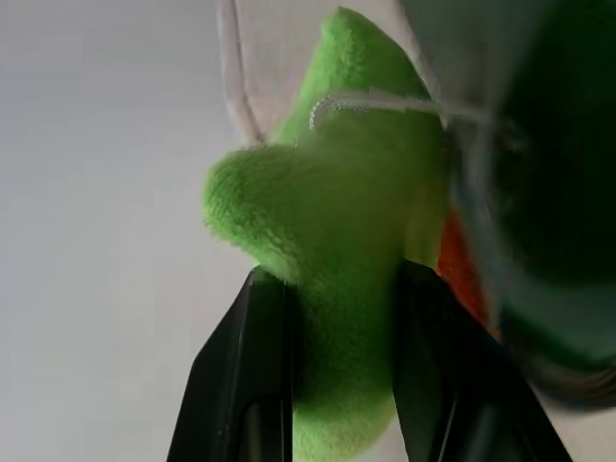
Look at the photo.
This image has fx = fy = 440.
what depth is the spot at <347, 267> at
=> 0.076 m.
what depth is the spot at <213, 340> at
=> 0.068 m.
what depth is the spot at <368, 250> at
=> 0.079 m.
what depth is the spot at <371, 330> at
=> 0.080 m.
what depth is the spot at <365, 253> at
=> 0.079 m.
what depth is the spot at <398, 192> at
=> 0.092 m.
